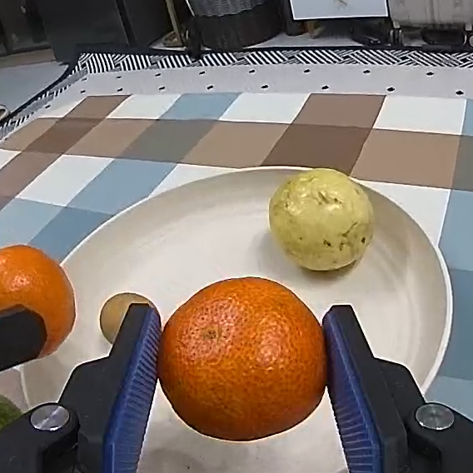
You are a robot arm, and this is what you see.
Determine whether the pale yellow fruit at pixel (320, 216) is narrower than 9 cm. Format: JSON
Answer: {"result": true}
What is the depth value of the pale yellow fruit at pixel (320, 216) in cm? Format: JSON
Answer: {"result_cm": 21.3}
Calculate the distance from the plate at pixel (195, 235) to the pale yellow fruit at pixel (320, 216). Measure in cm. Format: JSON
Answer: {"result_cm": 8.4}
